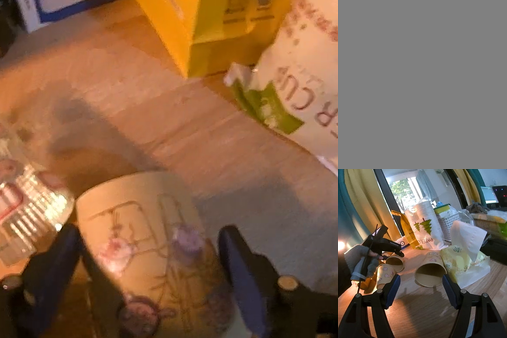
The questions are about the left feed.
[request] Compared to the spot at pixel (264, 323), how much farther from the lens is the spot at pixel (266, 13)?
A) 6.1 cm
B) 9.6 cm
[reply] B
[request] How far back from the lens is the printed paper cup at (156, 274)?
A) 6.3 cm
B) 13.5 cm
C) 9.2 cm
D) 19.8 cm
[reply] C
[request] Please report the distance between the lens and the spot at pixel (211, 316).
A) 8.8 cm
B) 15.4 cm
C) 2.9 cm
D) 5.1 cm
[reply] A
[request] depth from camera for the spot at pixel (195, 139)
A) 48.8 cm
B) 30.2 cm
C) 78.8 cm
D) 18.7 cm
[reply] D
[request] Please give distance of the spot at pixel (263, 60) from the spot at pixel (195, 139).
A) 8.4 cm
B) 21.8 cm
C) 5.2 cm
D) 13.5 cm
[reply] A
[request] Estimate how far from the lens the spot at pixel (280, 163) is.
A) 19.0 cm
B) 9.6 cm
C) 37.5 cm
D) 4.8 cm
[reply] A
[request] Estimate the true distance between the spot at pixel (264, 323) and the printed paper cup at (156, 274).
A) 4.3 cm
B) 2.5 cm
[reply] A
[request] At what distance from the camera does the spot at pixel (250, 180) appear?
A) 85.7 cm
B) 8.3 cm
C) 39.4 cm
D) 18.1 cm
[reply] D
